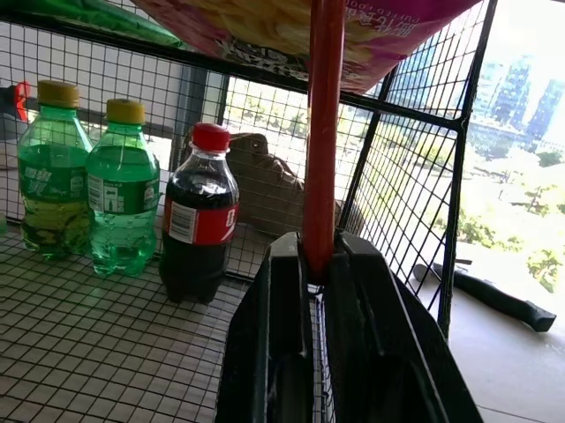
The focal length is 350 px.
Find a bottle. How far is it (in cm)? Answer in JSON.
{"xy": [122, 167], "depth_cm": 28.6}
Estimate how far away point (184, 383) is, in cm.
24.2
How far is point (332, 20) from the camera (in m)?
0.073
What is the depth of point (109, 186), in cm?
28.5
